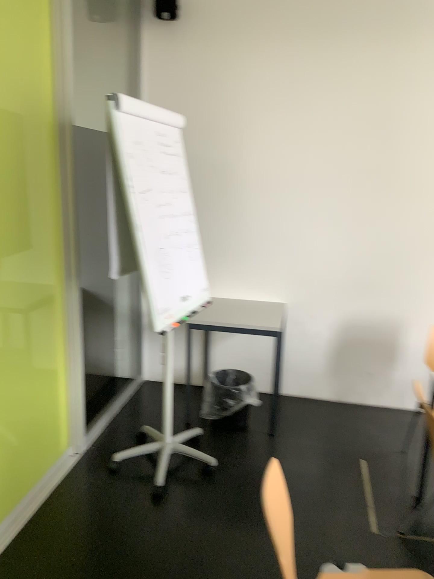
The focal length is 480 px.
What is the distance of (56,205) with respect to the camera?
248 centimetres

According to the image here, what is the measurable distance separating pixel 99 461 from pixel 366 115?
2699 millimetres

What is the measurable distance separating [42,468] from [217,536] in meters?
0.96

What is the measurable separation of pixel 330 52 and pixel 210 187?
1.17 m

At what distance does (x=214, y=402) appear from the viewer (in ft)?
10.3

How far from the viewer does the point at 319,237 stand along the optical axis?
11.0ft

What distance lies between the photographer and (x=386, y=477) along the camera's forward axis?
2.68 meters

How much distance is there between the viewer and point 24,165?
6.97ft

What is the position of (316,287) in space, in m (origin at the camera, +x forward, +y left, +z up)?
(3.44, -0.72, -0.03)

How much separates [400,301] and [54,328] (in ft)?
7.50

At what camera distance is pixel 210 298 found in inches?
128

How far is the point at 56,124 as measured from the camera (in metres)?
2.38

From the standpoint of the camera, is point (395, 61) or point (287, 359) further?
point (287, 359)

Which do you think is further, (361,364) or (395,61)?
(361,364)

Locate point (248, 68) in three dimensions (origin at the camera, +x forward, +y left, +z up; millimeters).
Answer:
(3219, -217, 1438)

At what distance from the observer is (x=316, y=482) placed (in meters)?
2.62

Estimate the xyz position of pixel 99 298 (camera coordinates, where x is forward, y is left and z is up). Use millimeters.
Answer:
(3578, 866, -114)

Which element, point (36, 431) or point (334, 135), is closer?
point (36, 431)

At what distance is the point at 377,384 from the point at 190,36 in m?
2.77

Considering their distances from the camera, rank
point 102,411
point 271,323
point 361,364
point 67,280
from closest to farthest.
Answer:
1. point 67,280
2. point 271,323
3. point 102,411
4. point 361,364

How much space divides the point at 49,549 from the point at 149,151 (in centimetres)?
185

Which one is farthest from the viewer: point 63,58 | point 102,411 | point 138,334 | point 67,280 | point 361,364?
point 138,334

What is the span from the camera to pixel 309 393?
142 inches
